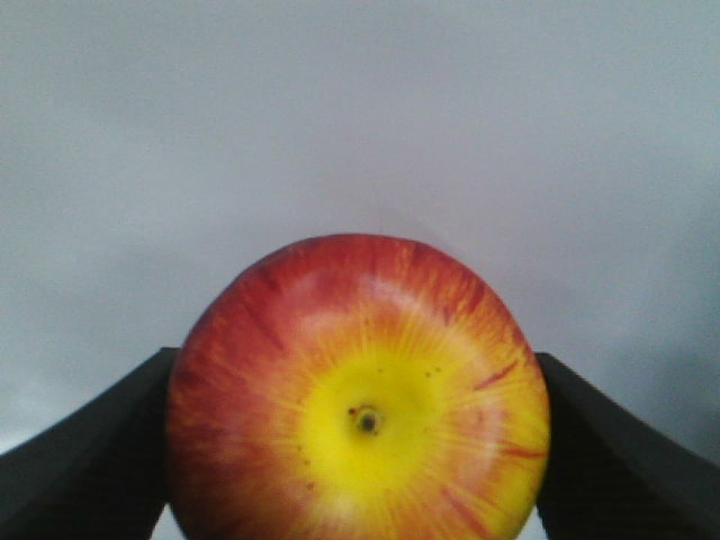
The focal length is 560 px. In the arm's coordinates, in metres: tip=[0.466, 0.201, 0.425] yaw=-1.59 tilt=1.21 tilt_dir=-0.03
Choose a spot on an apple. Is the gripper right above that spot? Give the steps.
Apple: pixel (360, 381)
Going straight down, the gripper lands at: (355, 388)
Offset right in the picture ≈ 0.000 m
Offset up in the picture ≈ -0.016 m
Picture right, in the arm's axes = (cos(yaw), sin(yaw)) = (cos(-1.59), sin(-1.59)) = (-0.019, -1.000)
Picture up, in the arm's axes = (-sin(yaw), cos(yaw)) = (1.000, -0.019)
Move = offset right * picture right + offset up * picture up = 0.000 * (-0.019, -1.000) + (-0.016) * (1.000, -0.019) = (-0.016, 0.000) m
Goal = tip + move = (0.466, 0.201) + (-0.016, 0.000) = (0.450, 0.201) m
Length of the move = sqrt((-0.016)^2 + 0.000^2) = 0.016 m
Lined up (within 0.02 m)? 0.016 < 0.02, so yes
